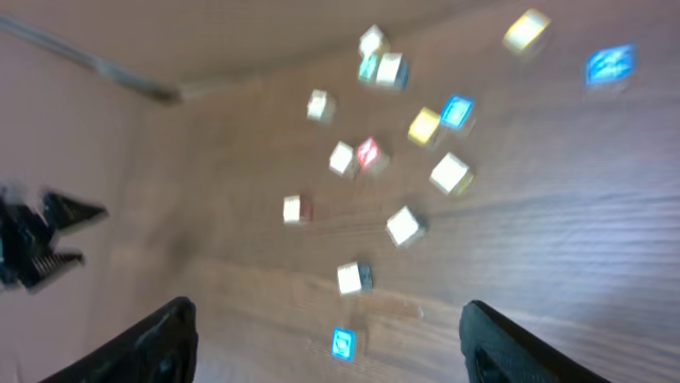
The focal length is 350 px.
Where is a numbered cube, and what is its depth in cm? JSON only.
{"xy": [295, 205], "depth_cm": 50.7}
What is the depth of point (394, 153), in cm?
46.2
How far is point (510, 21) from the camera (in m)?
0.411
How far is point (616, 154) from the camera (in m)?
0.317
